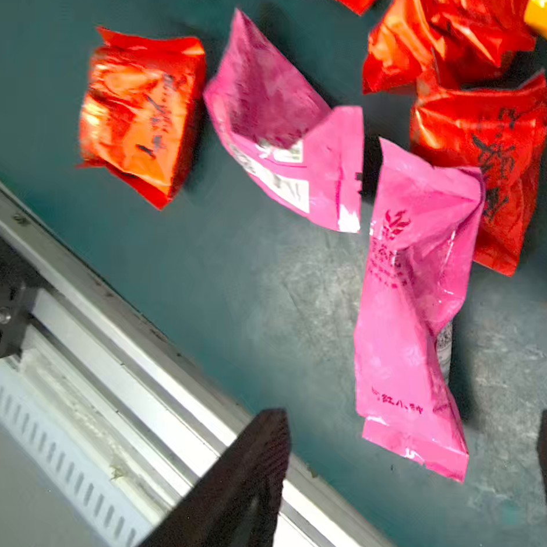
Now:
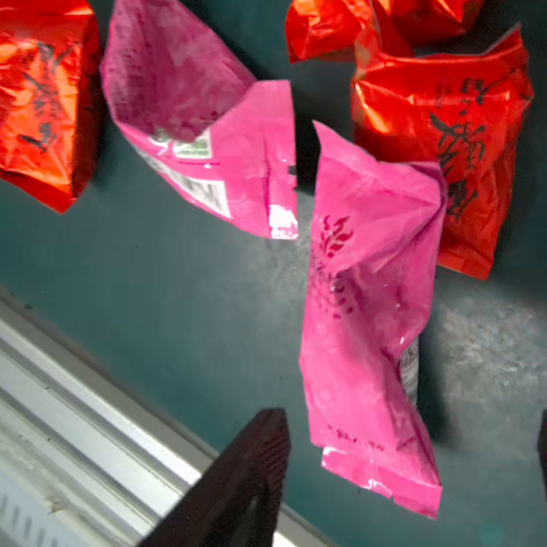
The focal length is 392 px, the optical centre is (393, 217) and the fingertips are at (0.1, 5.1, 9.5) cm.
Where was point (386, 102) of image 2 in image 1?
[438, 124]
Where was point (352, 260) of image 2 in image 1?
[409, 241]
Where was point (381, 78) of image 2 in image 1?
[436, 106]
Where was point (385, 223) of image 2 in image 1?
[436, 214]
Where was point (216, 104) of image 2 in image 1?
[299, 124]
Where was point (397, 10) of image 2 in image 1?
[450, 57]
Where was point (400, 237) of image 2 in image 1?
[447, 226]
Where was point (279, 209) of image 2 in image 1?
[344, 208]
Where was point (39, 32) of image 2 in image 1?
[163, 66]
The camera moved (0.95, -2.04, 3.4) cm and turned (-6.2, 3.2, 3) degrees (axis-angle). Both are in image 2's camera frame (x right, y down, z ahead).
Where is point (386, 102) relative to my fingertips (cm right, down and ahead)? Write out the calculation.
Same point in image 1: (438, 124)
Lens distortion: small
Without the rotation = (438, 124) rotated by (6.2, -3.2, -3) degrees = (411, 77)
Parallax in x = 411 - 386 = 25 px
Pixels from centre = 411 - 393 = 18 px
Depth = (focal length × move right - pixels from centre × move ahead) / parallax = (392 × 0.95 - 18 × 3.4) / 25 = (372.4 - 61.2) / 25 = 311.2 / 25 = 12.4 cm
Right of the camera ≈ -0.2 cm
Down from the camera ≈ -3.4 cm
From the fingertips = (right, down, depth) - fingertips = (-0.2, -3.4, 12.4) - (0.1, 5.1, 9.5) = (-0.3, -8.5, 2.9) cm
Is that point where the fingertips would close? no
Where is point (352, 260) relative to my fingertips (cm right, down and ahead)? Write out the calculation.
Same point in image 1: (409, 241)
Lens distortion: small
Without the rotation = (409, 241) rotated by (6.2, -3.2, -3) degrees = (387, 198)
Parallax in y = 198 - 260 = -62 px
Pixels from centre = 198 - 217 = -19 px
Depth = (focal length × move down - pixels from centre × move ahead) / parallax = (392 × (-2.04) - (-19) × 3.4) / (-62) = (-799.68 - (-64.6)) / (-62) = -735.08 / (-62) = 11.9 cm
Right of the camera = (x - centre x) × depth / focal length = (352 - 393) × 11.9 / 392 = -1.2 cm
Down from the camera = (y - centre y) × depth / focal length = (260 - 217) × 11.9 / 392 = 1.3 cm
From the fingertips = (right, down, depth) - fingertips = (-1.2, 1.3, 11.9) - (0.1, 5.1, 9.5) = (-1.3, -3.8, 2.4) cm
Is that point where the fingertips would close? no
